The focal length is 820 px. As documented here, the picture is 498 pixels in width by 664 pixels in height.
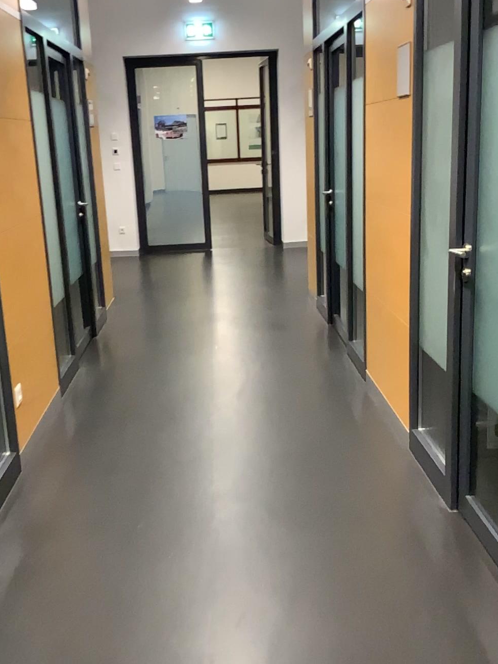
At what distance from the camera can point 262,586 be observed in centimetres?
266

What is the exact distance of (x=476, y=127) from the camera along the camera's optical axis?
2780 mm

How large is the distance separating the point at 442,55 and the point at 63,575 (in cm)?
234

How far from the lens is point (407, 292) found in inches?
144

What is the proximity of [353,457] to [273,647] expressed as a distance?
1468 mm

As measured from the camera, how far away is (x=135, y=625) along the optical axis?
2480 millimetres

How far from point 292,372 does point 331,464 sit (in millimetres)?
1408

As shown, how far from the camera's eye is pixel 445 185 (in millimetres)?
3028

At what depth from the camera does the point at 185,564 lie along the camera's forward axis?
2.83 meters

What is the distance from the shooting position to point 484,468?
311cm

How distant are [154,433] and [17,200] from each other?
1329mm

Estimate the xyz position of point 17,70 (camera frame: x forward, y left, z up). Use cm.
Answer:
(406, 115, 130)

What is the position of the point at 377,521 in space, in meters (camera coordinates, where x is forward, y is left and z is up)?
(3.07, -0.48, -0.71)

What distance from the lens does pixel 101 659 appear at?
2.32 meters

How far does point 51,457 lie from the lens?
388cm

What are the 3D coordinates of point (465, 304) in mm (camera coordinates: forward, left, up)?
(2913, -763, 99)

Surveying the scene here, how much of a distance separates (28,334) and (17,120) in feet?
3.46
